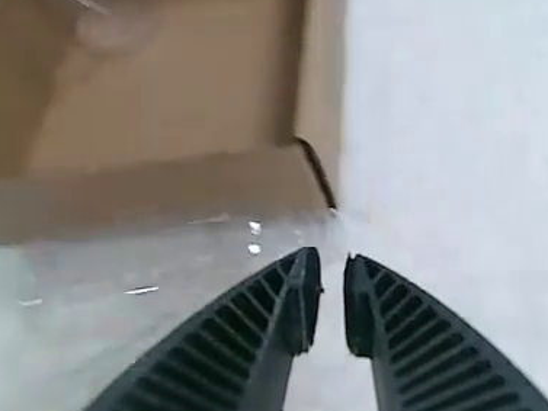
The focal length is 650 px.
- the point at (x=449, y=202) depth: 29 centimetres
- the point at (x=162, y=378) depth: 10 centimetres
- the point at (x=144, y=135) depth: 36 centimetres
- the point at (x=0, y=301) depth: 33 centimetres
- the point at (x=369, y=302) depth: 12 centimetres
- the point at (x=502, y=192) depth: 29 centimetres
